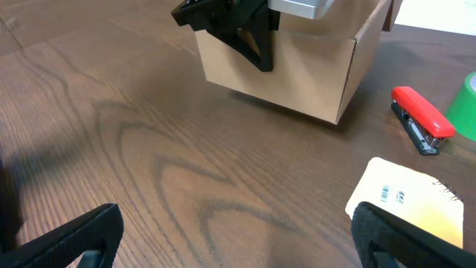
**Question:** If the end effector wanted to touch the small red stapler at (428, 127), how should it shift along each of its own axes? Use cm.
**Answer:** The gripper should go 20.8 centimetres to the right, 3.1 centimetres down and 16.8 centimetres forward.

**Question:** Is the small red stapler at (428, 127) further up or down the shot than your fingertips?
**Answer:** The small red stapler at (428, 127) is further up in the shot.

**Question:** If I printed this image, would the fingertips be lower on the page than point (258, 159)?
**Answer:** Yes.

